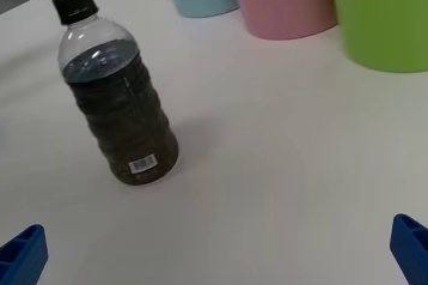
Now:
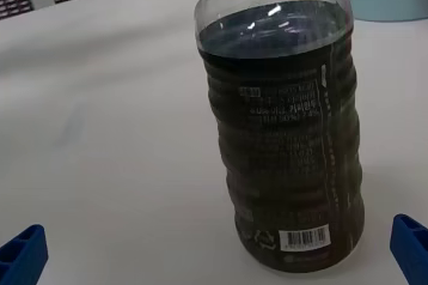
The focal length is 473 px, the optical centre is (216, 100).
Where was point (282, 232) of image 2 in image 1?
[130, 163]
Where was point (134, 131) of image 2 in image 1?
[42, 130]
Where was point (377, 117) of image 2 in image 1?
[194, 89]
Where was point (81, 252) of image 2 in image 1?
[24, 206]
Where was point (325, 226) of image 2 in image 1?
[152, 155]
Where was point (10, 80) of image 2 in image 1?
out of view
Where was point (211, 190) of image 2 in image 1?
[96, 154]
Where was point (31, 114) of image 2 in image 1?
out of view
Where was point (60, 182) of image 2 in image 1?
out of view
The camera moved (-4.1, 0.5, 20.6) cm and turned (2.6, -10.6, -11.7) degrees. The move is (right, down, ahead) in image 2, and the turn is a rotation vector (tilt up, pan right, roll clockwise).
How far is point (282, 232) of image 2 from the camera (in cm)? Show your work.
Same point in image 1: (130, 163)
Lens distortion: small
Corrected for the turn = (130, 163) rotated by (-2.6, 10.6, 11.7) degrees = (205, 174)
Parallax in x = 205 - 282 = -77 px
Pixels from centre = 205 - 216 = -11 px
Depth = (focal length * move right - pixels from centre * move ahead) / parallax = (473 * (-4.1) - (-11) * 20.6) / (-77) = (-1939.3 - (-226.6)) / (-77) = -1712.7 / (-77) = 22.2 cm
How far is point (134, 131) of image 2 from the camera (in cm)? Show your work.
Same point in image 1: (42, 130)
Lens distortion: small
Corrected for the turn = (42, 130) rotated by (-2.6, 10.6, 11.7) degrees = (131, 124)
Parallax in y = 124 - 131 = -7 px, too small to triangulate
Estimated depth ~ 39.7 cm
